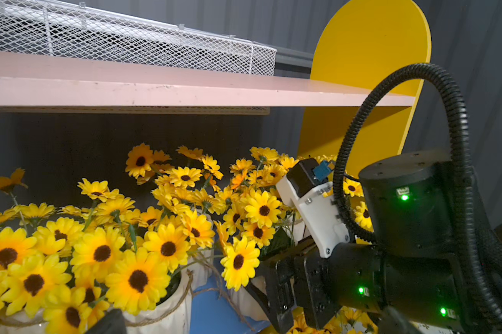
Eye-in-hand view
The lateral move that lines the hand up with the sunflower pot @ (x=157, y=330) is 8.6 centimeters left.
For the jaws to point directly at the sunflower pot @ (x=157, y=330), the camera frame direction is down.
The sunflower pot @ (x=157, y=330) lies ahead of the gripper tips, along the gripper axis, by 8.9 centimeters.
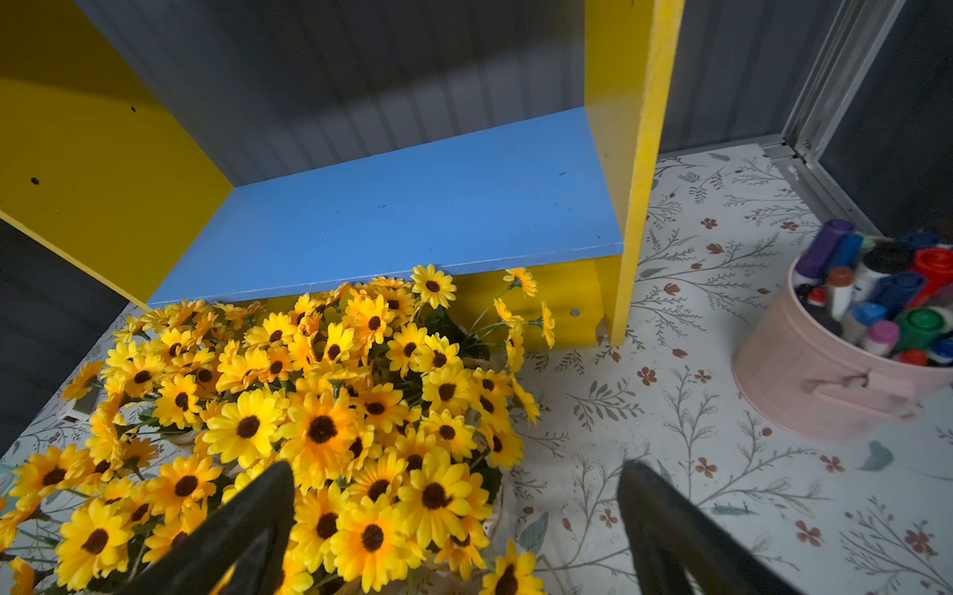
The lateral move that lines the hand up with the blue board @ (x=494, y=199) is 2.8 centimeters right.
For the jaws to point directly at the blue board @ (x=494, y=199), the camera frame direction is up.
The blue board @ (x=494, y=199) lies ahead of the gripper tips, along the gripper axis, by 25.7 centimeters.
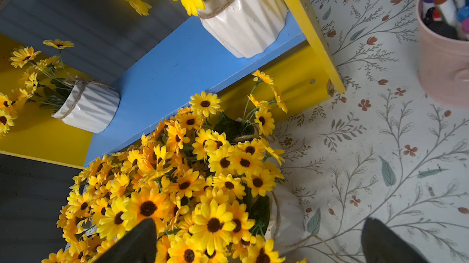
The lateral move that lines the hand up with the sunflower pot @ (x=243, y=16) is 2.2 centimeters left.
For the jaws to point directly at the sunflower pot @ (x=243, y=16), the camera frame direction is up.
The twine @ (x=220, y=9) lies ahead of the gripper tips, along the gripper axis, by 17.0 centimeters.
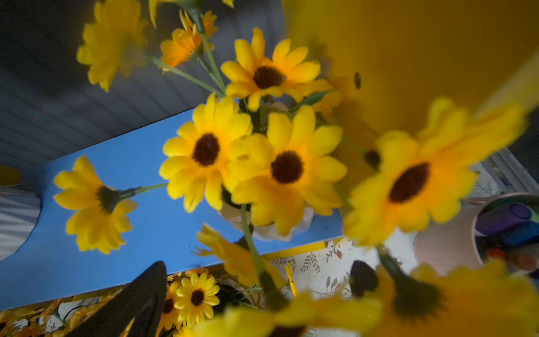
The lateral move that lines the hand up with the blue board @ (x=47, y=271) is 26.2 centimeters left.
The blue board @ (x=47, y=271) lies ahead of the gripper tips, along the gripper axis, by 8.7 centimeters.
